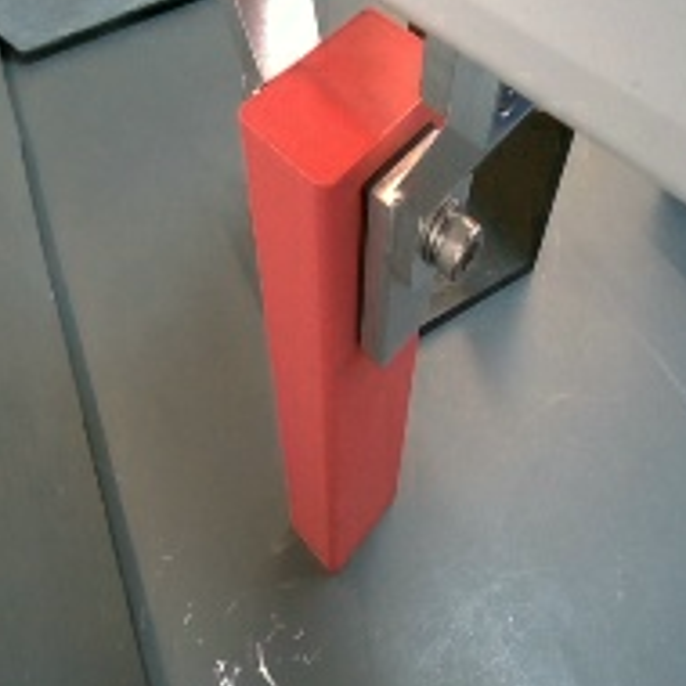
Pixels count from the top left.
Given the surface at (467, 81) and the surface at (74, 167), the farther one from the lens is the surface at (74, 167).
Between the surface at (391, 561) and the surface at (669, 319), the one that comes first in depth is the surface at (391, 561).
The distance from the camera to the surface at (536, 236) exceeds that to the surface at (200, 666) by 7.4 centimetres.
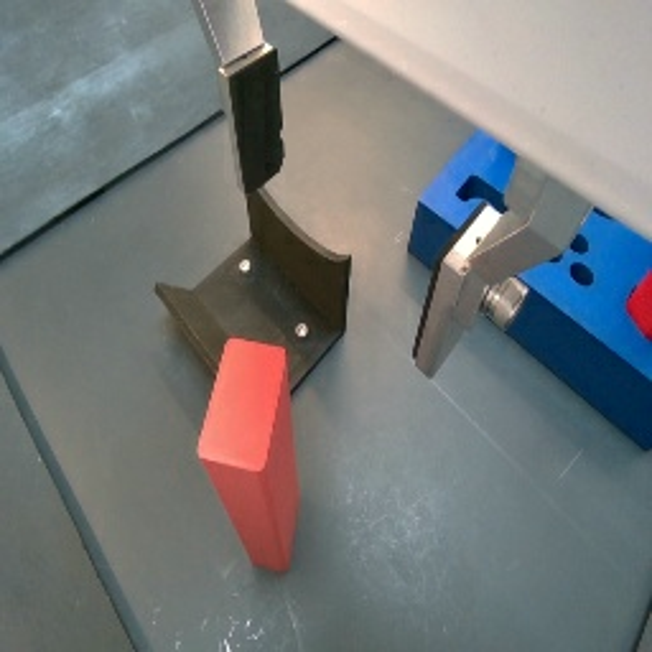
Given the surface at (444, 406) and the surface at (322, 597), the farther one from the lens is the surface at (444, 406).
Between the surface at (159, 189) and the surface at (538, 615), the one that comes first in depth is the surface at (538, 615).
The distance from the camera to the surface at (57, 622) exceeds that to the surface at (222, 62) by 8.3 centimetres.
